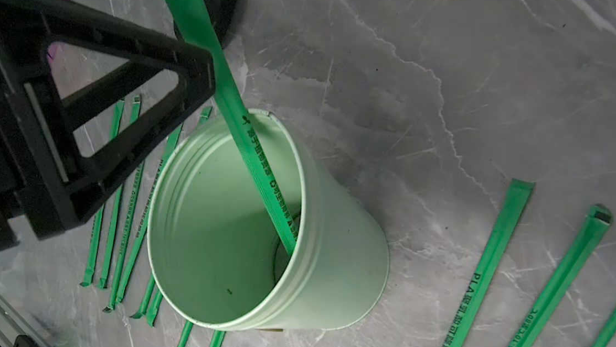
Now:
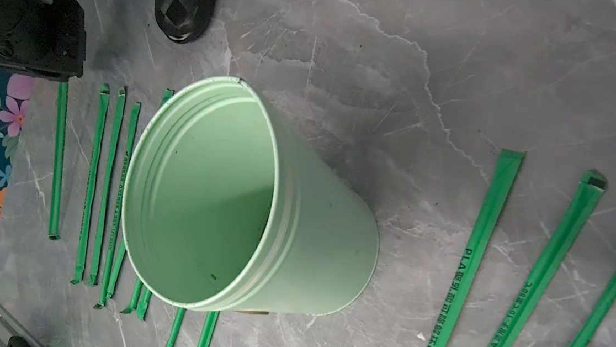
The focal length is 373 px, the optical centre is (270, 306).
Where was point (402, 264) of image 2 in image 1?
[411, 285]
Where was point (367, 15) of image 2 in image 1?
[384, 40]
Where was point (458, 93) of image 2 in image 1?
[471, 122]
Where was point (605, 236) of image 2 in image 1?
[609, 268]
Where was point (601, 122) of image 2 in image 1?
[608, 159]
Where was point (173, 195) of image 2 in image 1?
[195, 213]
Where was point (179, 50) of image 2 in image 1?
hidden
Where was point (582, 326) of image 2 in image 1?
out of view
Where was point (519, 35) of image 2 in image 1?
[532, 69]
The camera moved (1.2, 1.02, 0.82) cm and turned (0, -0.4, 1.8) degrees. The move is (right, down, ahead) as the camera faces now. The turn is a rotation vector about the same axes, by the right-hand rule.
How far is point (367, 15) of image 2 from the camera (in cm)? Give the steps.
Match in image 1: (384, 40)
Lens distortion: small, but non-square pixels can throw off triangulation
Depth ≈ 30.5 cm
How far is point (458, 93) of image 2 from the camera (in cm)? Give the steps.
Match in image 1: (471, 122)
Lens distortion: small, but non-square pixels can throw off triangulation
Depth ≈ 26.8 cm
